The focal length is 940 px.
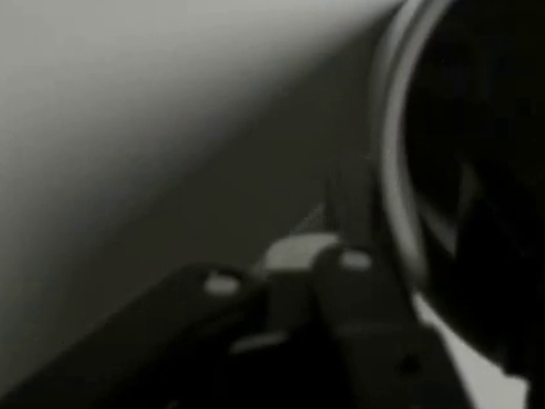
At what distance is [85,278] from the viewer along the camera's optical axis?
0.912 feet

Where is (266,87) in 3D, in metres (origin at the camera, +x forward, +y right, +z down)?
(0.265, -0.002, -0.033)

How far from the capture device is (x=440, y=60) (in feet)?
0.843

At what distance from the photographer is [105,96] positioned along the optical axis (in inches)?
10.48

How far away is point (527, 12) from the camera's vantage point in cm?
25.0

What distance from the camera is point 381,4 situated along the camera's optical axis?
0.851ft

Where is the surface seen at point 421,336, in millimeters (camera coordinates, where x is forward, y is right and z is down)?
(105, 16, 14)

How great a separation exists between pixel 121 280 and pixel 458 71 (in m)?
0.114

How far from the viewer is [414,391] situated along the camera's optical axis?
96 mm

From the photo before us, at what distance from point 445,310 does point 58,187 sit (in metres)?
0.151

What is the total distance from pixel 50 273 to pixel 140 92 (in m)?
0.060

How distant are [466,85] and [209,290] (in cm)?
15.7

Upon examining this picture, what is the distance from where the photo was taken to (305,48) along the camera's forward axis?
0.262 metres

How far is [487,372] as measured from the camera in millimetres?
277

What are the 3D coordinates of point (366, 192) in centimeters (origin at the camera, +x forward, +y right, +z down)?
(15.5, 1.5, -0.2)

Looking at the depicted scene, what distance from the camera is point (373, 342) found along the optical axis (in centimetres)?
10.4
